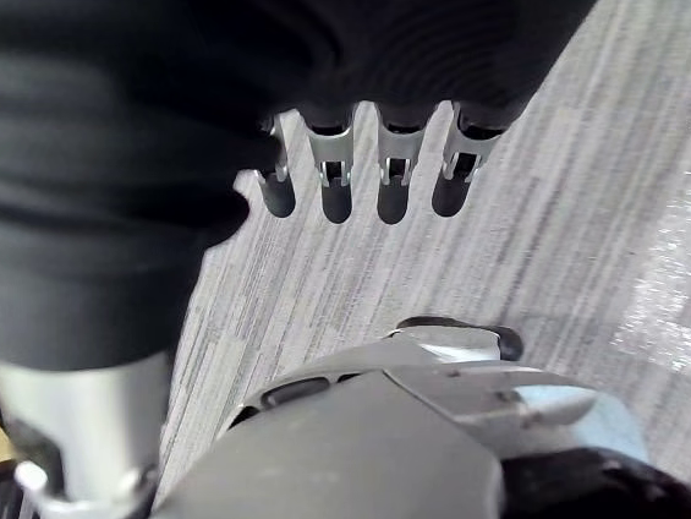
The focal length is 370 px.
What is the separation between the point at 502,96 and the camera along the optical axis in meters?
0.08

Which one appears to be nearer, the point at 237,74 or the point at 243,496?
the point at 237,74

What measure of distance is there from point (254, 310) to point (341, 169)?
2.234ft

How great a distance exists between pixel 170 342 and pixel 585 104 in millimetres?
640

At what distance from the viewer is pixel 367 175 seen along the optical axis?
69.6 cm

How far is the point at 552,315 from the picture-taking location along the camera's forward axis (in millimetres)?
533

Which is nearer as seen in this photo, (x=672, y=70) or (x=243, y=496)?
(x=243, y=496)

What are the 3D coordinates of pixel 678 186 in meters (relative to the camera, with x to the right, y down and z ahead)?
(0.417, -0.091, 0.479)

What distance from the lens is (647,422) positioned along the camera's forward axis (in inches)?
18.45

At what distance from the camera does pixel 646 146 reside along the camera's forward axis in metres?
0.50

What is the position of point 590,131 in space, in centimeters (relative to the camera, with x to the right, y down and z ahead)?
(33.7, -17.6, 53.1)

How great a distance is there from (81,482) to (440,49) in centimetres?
10.1

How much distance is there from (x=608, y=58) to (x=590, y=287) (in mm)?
315

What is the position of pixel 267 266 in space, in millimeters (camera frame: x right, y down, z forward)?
(-169, 15, 790)

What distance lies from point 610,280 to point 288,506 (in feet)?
1.83

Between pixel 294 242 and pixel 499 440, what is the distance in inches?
26.32

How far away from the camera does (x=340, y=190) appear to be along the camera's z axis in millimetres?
170

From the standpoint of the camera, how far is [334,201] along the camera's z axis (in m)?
0.17

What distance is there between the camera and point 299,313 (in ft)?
2.42

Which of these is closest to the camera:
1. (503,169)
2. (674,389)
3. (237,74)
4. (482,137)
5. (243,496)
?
(237,74)

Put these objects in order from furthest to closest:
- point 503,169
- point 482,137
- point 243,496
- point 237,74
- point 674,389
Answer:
point 503,169, point 674,389, point 482,137, point 243,496, point 237,74

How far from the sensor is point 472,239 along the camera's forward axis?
0.59 meters

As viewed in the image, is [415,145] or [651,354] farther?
[651,354]
